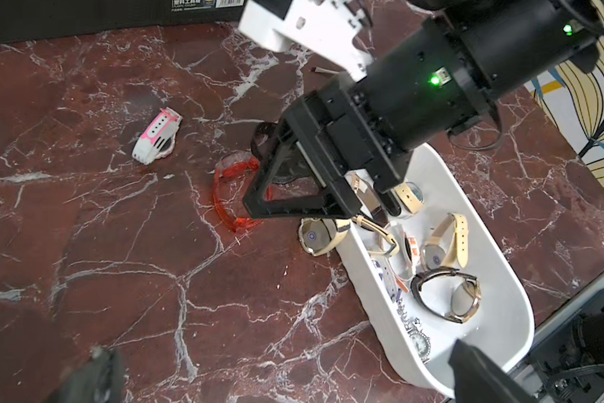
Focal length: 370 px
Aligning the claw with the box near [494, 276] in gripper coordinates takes 24cm to the right and 22cm down.
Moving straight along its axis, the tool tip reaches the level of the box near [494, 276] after 25cm.
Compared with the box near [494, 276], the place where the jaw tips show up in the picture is lower.
